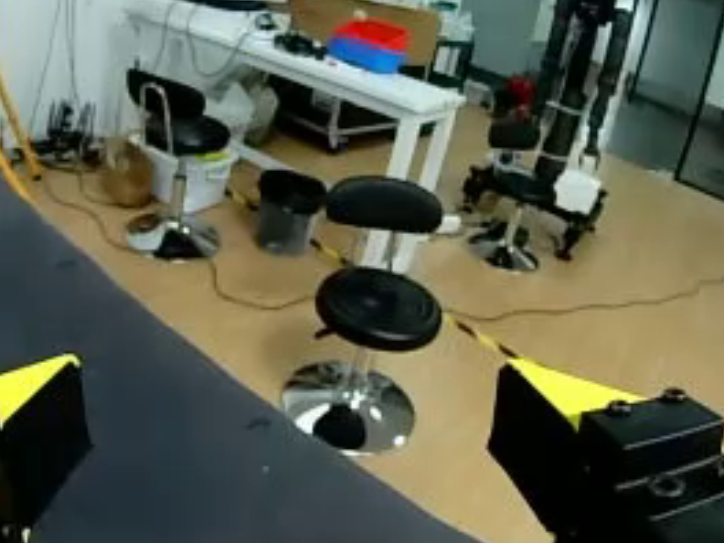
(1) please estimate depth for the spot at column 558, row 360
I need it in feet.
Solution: Looks like 6.6 ft.
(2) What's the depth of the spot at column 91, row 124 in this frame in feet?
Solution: I'd say 8.2 ft.
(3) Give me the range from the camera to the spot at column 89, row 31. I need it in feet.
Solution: Maybe 7.3 ft.
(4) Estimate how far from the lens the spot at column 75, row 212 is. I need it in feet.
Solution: 6.8 ft.
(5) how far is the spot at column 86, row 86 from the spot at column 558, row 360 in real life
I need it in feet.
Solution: It's about 7.7 ft.
